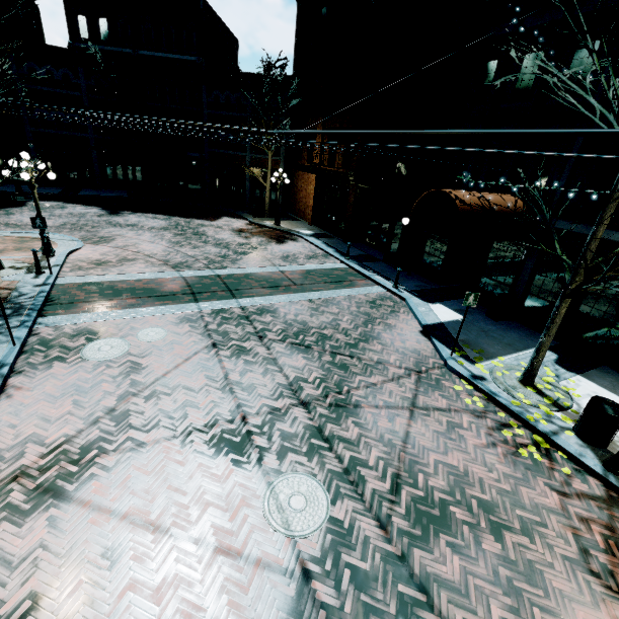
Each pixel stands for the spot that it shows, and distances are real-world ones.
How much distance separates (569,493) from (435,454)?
2.30 m

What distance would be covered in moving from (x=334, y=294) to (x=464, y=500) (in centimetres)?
848

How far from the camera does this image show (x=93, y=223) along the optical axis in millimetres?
18654

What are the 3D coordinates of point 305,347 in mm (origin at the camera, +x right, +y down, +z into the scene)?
(-106, 1073, 9065)

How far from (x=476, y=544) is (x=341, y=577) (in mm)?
2106

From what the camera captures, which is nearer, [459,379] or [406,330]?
[459,379]

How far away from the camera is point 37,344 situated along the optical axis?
26.1ft

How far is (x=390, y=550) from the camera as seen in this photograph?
15.0 ft

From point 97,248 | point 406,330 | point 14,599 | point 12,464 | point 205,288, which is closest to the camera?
point 14,599

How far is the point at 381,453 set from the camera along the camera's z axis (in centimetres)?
606

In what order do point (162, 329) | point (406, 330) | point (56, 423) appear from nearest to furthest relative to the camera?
point (56, 423), point (162, 329), point (406, 330)

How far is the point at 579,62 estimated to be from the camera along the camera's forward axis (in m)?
9.42

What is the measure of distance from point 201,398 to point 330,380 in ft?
9.77

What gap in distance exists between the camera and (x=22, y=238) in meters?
14.9

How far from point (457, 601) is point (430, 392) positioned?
423 cm

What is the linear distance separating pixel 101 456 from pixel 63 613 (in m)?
2.13

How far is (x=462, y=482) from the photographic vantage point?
223 inches

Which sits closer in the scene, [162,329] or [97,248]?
[162,329]

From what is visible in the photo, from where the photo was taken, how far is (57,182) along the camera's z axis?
2685cm

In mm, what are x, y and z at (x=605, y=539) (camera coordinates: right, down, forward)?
(4602, 3574, 5014)

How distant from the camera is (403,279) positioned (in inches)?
590

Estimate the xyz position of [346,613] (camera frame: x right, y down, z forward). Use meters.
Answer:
(0.45, 3.63, 3.90)

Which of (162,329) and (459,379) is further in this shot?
(162,329)
